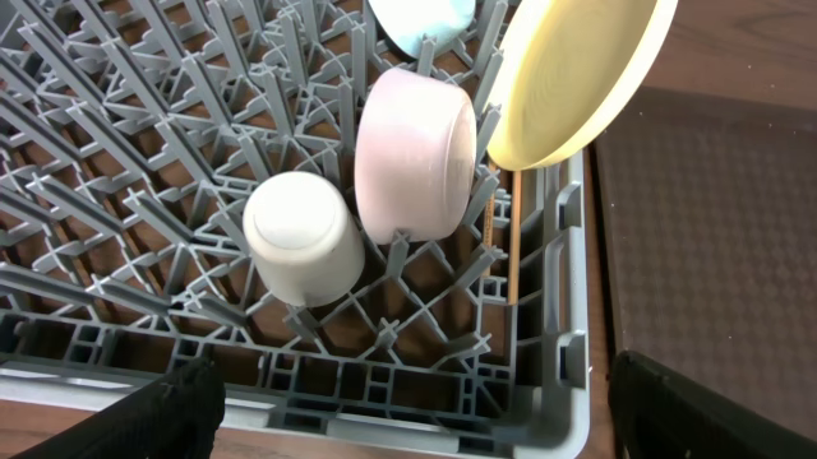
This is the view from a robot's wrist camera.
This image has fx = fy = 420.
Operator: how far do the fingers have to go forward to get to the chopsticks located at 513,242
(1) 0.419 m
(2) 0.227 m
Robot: (2) 0.227 m
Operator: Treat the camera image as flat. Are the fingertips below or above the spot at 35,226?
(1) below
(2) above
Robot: (1) below
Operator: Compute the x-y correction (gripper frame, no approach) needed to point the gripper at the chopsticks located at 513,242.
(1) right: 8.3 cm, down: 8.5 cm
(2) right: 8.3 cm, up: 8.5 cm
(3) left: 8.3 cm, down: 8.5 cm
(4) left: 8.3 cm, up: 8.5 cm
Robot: (1) right: 8.3 cm, down: 8.5 cm
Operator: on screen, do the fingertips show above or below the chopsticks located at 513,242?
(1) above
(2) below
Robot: (2) below
